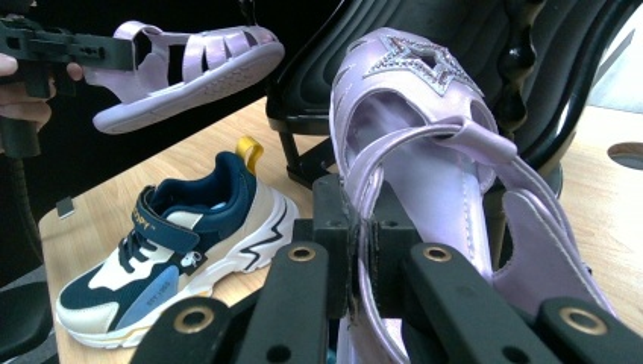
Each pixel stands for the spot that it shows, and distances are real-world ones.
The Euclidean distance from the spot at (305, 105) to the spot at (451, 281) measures 11.4 in.
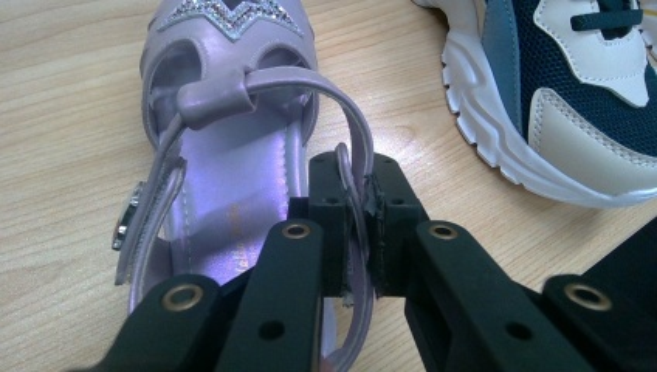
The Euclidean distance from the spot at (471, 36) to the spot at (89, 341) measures 8.2 in.
